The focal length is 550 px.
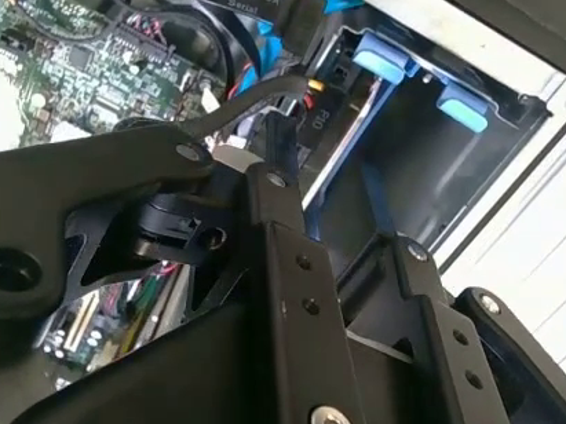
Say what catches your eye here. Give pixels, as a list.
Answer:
- black wire connector (324, 110)

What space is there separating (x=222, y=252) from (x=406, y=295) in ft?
0.125

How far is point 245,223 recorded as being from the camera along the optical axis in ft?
0.350

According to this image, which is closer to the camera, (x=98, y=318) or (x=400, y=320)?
(x=400, y=320)

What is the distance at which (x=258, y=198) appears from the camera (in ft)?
0.371

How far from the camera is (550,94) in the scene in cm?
15.6

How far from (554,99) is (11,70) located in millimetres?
299

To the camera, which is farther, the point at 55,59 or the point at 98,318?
the point at 98,318

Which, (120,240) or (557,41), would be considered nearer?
(120,240)

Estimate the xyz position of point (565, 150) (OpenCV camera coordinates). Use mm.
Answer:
(178, -39, 337)

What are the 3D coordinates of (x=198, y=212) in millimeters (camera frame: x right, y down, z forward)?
(-16, 0, 107)

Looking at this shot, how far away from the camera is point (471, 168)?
200 millimetres

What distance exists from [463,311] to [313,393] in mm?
57

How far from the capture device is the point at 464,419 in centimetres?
7.7

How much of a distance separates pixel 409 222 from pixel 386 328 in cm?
12.5

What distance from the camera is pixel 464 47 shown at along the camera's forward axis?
0.495ft

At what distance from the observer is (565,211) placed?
35.8 cm

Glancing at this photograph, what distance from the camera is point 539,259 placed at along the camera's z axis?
0.379 meters
